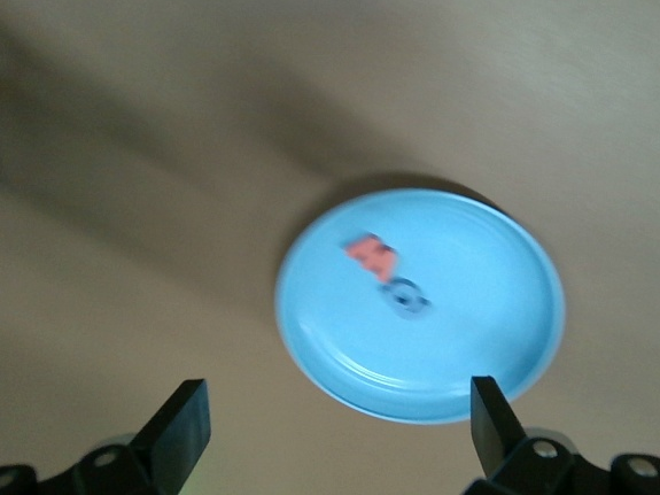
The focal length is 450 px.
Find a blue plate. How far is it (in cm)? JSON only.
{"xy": [414, 291], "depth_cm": 31.7}
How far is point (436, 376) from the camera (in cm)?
34.9
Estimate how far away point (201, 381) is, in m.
0.142
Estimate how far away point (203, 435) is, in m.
0.144
